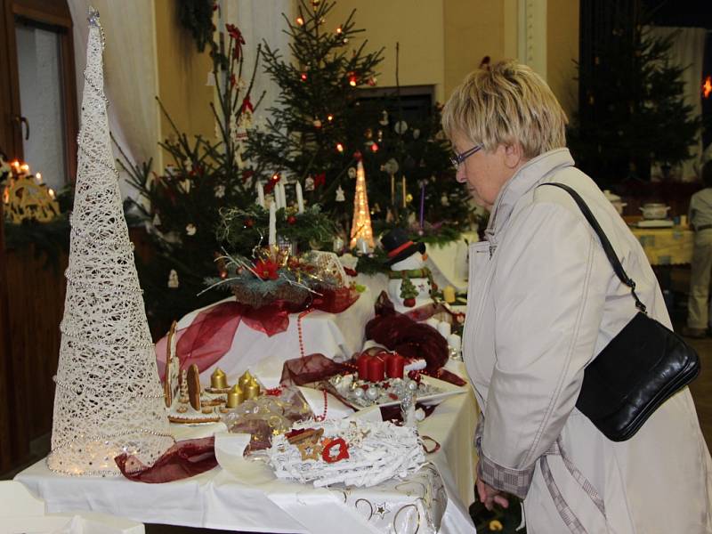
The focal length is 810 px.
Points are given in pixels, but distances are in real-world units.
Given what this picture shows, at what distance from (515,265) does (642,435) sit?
0.38 m

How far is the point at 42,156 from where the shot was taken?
505 centimetres

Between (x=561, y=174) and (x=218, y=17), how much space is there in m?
5.31

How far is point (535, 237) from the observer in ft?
4.53

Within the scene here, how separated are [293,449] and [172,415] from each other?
54cm

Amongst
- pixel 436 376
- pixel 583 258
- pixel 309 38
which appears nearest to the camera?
pixel 583 258

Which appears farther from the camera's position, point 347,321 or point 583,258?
point 347,321

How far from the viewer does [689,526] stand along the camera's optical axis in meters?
1.45

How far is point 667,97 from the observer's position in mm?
9273

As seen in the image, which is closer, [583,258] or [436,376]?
[583,258]

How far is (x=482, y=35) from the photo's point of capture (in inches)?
346

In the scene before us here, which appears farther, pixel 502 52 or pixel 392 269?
pixel 502 52

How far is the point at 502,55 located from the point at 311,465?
25.4 feet

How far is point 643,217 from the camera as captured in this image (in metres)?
8.09

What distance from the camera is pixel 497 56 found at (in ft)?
28.9

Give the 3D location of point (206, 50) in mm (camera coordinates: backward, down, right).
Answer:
(-6371, -1701, -1177)

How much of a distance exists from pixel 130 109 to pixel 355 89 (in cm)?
226

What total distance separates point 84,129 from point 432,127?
18.1 ft

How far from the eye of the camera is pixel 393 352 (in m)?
2.62

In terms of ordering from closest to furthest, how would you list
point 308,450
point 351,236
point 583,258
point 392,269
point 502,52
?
point 583,258, point 308,450, point 392,269, point 351,236, point 502,52

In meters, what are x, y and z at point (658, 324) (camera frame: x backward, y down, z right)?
(-1.40, 0.10, 0.52)

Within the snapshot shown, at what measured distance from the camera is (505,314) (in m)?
1.40

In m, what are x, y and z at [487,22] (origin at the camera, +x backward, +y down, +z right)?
(-8.77, -2.64, 1.42)
